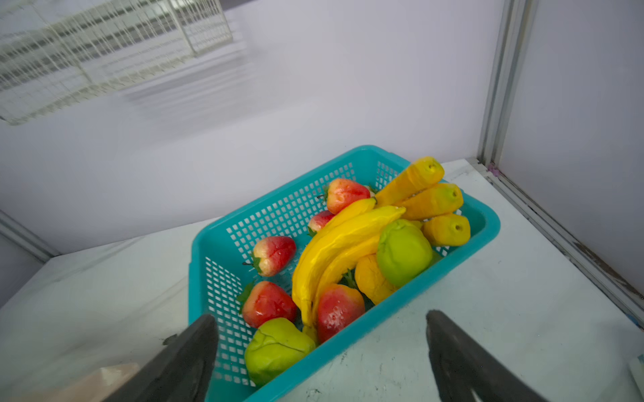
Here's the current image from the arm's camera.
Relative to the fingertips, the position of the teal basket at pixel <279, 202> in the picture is higher.
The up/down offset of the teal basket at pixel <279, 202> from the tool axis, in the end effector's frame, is 10.4 centimeters down.
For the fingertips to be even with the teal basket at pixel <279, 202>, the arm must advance 28.9 centimeters.
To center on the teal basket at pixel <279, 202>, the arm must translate left.
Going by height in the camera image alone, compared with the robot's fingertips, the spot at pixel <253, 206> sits higher.
